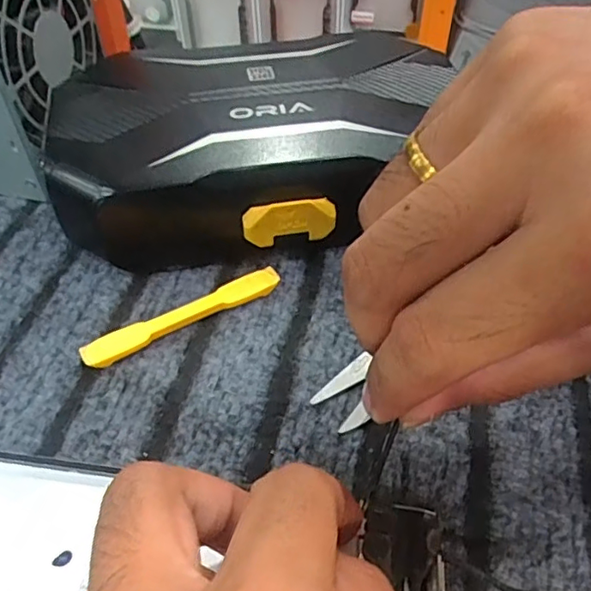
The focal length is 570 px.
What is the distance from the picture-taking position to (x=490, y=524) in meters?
0.177

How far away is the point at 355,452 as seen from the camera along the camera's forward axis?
0.626 feet

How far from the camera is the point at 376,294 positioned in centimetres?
13.3

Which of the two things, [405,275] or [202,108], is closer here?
[405,275]

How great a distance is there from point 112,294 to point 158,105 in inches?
3.21

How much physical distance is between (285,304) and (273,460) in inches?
2.64

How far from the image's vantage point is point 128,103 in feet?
0.804

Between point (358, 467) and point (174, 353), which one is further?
point (174, 353)

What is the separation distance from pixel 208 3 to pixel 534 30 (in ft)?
2.334

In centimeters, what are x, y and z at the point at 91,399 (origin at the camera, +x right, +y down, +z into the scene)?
(-7.3, 3.7, 20.4)

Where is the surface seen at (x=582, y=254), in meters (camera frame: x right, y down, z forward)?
(0.052, -0.007, 0.103)

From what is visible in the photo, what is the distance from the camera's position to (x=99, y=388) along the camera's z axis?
20.7cm

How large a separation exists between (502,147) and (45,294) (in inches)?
7.54

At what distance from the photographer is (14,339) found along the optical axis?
221 millimetres

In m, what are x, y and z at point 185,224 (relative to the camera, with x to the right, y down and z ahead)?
(-0.047, -0.030, 0.243)

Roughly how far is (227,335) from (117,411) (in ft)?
0.161

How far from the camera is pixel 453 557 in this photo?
6.68 inches

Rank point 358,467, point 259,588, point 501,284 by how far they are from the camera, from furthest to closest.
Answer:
point 358,467, point 501,284, point 259,588

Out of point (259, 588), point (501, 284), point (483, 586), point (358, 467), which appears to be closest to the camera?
point (259, 588)

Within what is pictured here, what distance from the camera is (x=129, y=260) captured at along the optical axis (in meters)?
0.240

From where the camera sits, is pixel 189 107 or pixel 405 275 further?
pixel 189 107

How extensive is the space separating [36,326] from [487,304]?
17.9cm

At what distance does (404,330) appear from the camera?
0.426ft
